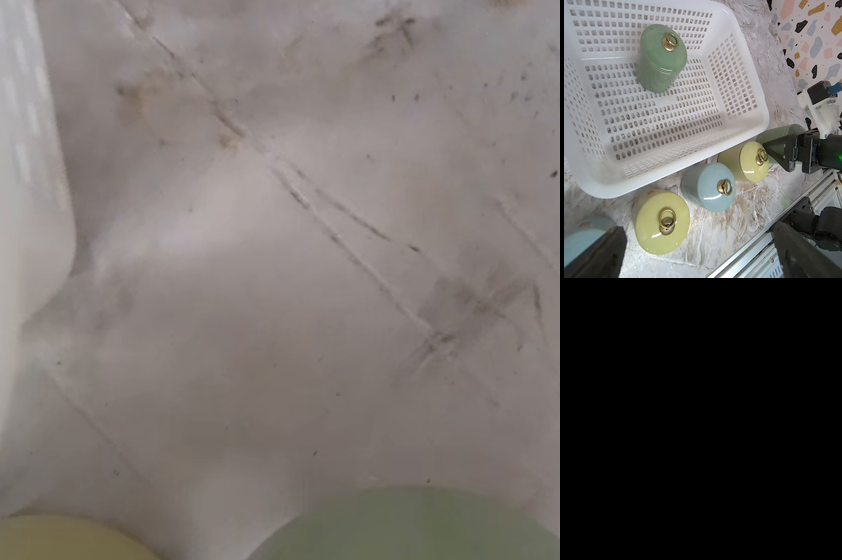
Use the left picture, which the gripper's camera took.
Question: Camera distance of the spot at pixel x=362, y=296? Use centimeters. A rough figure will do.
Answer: 16

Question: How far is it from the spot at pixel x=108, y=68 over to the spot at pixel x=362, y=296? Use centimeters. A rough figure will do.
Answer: 7

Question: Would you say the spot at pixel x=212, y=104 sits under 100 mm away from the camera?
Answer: No.

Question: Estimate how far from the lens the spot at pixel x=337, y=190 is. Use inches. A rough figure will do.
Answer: 6

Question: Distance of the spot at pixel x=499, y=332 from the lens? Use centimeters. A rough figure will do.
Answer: 16

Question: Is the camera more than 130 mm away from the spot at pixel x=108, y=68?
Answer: Yes.

